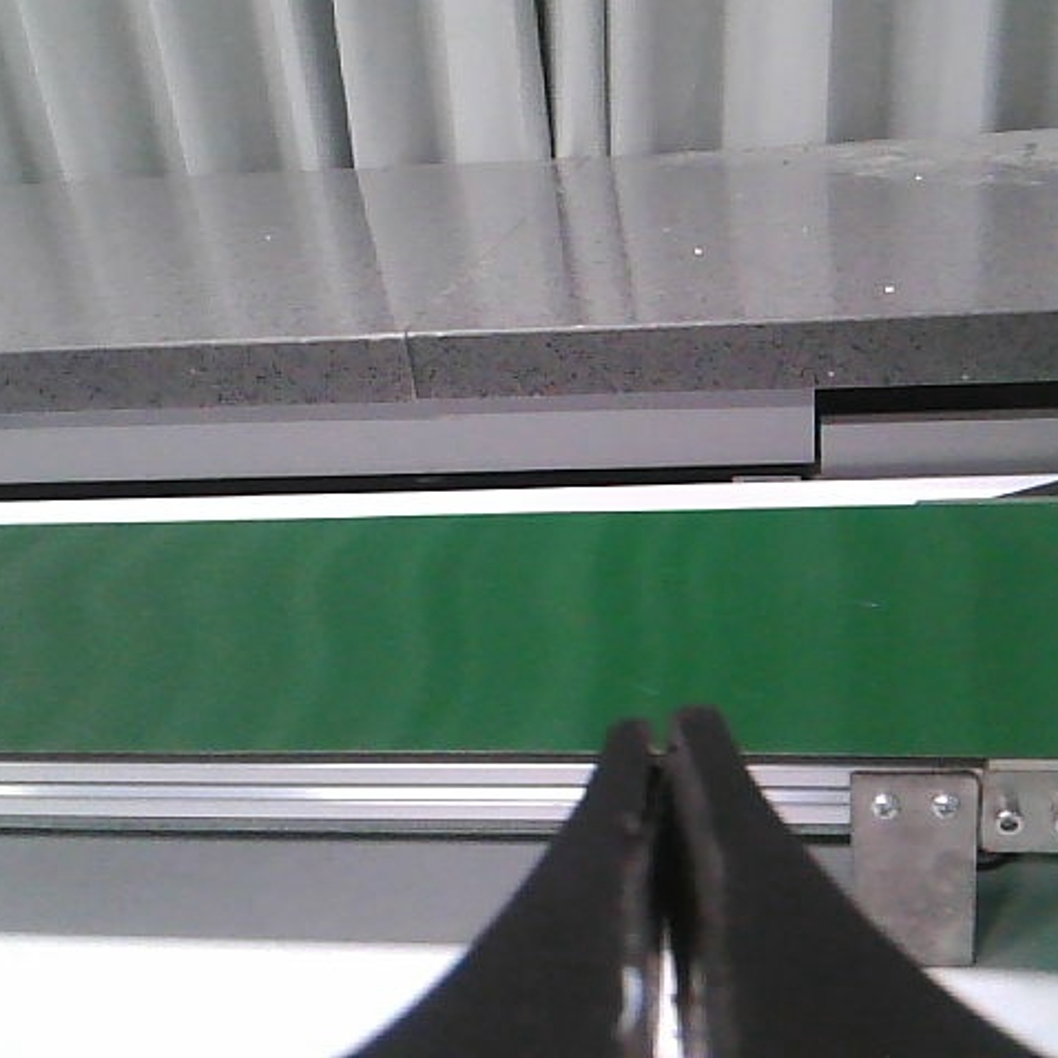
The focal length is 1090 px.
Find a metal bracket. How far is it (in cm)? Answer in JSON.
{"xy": [913, 815], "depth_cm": 29.5}
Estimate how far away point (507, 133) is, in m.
1.12
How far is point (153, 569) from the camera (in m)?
0.42
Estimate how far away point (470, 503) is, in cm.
62.6
